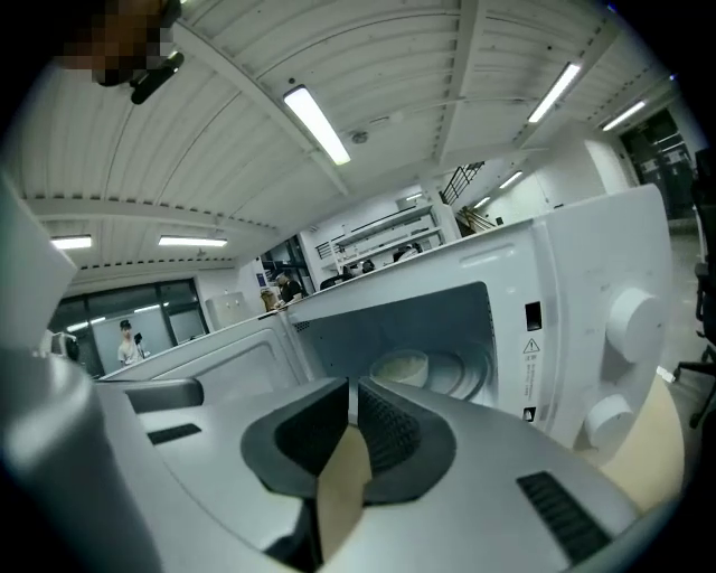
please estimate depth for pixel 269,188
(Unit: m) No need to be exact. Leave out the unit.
2.25
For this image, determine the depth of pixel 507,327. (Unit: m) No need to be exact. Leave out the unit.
0.10
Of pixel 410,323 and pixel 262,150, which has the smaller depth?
pixel 410,323
